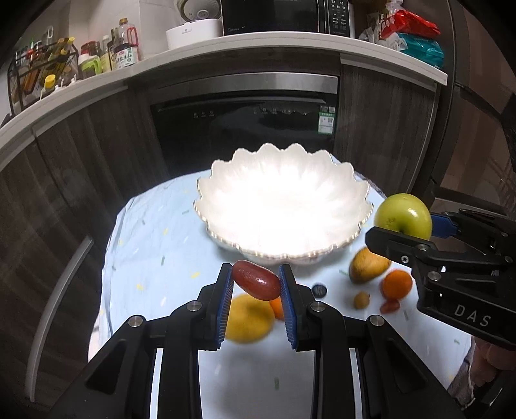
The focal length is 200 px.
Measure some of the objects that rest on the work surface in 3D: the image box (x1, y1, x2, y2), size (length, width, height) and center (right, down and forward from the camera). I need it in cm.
- small brown fruit: [353, 291, 370, 309], [2.0, 1.9, 2.1], [13.3, 11.9, 21.1] cm

